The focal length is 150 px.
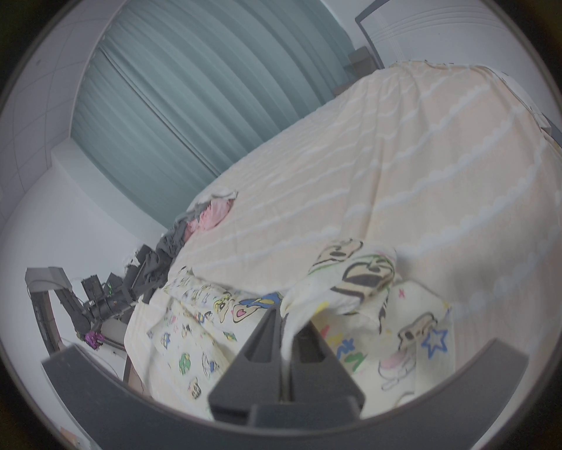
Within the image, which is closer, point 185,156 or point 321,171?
point 321,171

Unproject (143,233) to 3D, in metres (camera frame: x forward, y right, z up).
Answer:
(1.867, -2.158, -0.129)

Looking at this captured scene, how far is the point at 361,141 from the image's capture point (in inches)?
11.36

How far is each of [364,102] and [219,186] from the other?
0.931 metres

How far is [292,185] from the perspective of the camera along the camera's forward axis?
365mm

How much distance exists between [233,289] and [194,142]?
159.7 cm

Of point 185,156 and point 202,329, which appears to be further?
point 185,156

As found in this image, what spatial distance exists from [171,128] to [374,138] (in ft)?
5.751

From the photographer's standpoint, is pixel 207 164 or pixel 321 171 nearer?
pixel 321 171

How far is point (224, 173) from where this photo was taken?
1197 millimetres

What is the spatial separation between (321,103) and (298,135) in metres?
0.813

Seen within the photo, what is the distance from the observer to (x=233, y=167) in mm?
1139

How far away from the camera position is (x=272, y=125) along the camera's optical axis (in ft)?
3.931

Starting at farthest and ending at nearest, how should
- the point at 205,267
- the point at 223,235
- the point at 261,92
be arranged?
the point at 261,92
the point at 223,235
the point at 205,267

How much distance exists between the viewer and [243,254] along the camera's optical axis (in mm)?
311

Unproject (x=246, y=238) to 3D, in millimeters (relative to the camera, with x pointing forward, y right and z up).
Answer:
(342, -78, -32)

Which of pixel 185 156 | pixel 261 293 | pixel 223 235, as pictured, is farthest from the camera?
pixel 185 156

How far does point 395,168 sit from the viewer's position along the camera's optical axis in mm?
186

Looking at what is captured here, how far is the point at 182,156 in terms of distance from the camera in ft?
4.523

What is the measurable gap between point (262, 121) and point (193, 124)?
679 mm

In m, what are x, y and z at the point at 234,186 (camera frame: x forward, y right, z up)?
(0.728, -0.234, 0.193)

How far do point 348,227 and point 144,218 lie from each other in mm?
2875

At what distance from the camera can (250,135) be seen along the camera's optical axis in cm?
126.4
